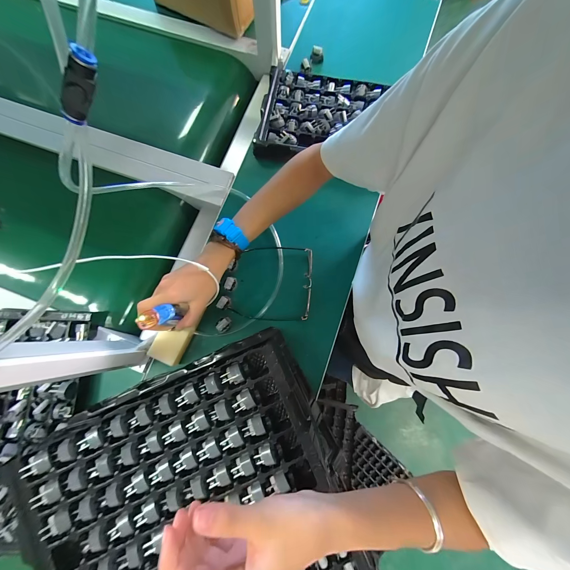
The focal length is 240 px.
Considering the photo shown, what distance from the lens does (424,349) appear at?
25.1 centimetres

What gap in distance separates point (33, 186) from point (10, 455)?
529 mm

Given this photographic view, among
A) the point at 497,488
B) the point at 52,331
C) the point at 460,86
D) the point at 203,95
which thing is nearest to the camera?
the point at 460,86

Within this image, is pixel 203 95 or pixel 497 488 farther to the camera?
pixel 203 95

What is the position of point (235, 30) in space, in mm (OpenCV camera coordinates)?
(-128, -654, 615)

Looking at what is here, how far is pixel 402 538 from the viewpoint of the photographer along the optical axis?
0.742 feet

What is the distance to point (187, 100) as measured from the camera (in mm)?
670

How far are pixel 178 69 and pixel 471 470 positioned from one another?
0.926m

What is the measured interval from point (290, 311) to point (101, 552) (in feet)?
1.285

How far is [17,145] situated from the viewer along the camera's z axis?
1.736ft

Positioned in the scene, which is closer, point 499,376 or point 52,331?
point 499,376

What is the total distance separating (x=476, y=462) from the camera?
0.285 meters

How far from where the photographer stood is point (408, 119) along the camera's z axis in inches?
9.20

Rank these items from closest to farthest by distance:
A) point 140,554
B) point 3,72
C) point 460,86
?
point 460,86 < point 140,554 < point 3,72

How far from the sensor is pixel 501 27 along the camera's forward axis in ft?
0.527

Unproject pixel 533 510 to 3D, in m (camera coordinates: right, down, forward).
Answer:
(0.218, 0.198, 0.210)

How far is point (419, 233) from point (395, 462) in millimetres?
1188

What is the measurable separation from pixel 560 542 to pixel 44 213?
2.994 ft

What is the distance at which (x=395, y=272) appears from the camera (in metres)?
0.296

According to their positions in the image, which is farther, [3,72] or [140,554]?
[3,72]

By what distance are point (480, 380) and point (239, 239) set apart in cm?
32.6

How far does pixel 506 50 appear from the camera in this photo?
16.2 centimetres

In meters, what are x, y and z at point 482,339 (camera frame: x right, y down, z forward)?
(0.166, 0.046, 0.201)
